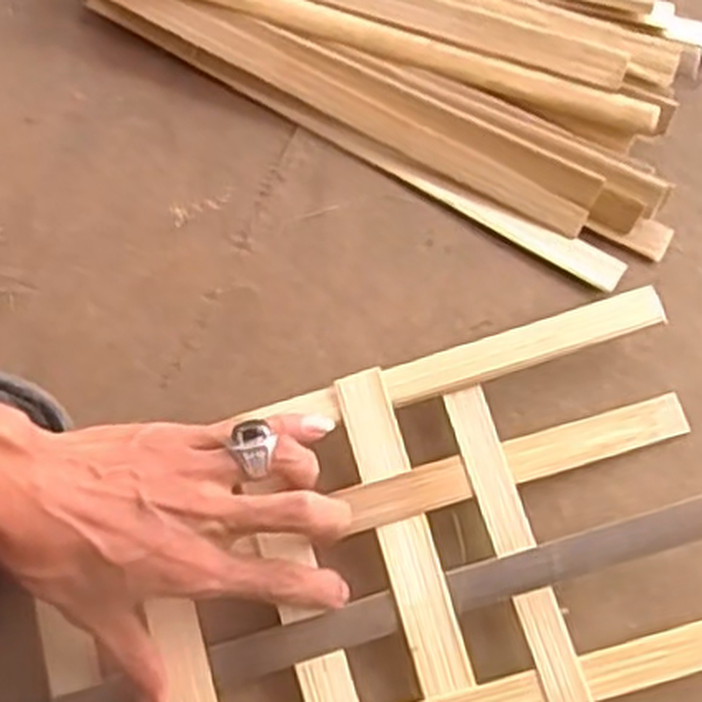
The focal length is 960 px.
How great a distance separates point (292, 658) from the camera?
0.486 m

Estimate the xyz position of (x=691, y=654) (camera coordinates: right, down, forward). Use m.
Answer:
(0.160, 0.141, 0.469)

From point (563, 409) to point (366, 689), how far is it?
168 millimetres

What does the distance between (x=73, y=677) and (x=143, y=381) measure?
0.482ft

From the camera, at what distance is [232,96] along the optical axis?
1.742 feet

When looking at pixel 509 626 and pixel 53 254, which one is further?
pixel 53 254

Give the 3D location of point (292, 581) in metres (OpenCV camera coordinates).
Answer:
(-0.027, 0.105, 0.460)

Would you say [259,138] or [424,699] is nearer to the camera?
[424,699]

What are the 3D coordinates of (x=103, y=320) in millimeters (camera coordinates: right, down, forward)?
(-135, -18, 526)

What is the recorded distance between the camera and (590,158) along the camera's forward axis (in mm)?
496

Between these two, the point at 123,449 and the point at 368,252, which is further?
the point at 368,252

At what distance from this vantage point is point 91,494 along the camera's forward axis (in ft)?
1.396

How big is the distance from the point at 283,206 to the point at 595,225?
0.170 meters

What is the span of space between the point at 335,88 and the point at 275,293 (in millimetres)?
118

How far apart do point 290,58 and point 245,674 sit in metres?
0.319

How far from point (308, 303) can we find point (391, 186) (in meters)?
0.079

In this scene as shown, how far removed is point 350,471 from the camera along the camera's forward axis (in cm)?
49.8

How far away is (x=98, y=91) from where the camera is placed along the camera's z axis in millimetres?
542

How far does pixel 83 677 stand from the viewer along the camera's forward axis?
496 millimetres

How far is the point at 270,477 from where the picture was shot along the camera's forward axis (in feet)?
1.518

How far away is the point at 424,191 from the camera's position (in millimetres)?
518
